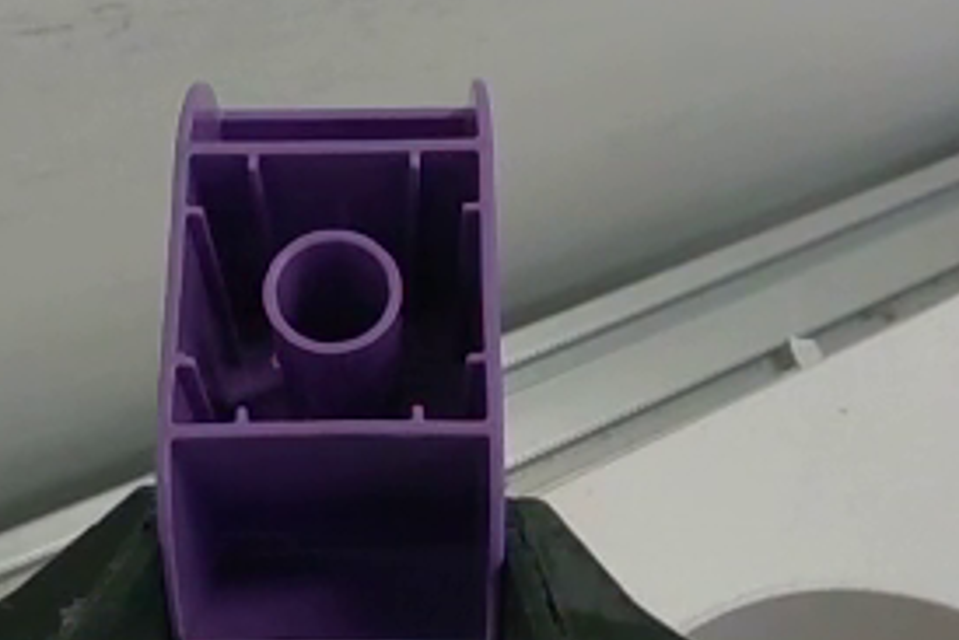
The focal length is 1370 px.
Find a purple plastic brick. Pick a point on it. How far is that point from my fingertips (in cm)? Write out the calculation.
Where the fingertips would meet: at (337, 525), depth: about 14.9 cm
Purple plastic brick: at (330, 424), depth: about 12.3 cm
Forward = object depth - fingertip depth = 12.3 - 14.9 = -2.6 cm
Right of the fingertips: about 0.0 cm
Down from the fingertips: about -1.2 cm
Distance = sqrt(forward^2 + right^2 + down^2) = sqrt((-2.6)^2 + 0.0^2 + (-1.2)^2) = 2.9 cm
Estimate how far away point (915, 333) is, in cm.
43.4
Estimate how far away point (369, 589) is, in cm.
13.9
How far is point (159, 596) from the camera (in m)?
0.130
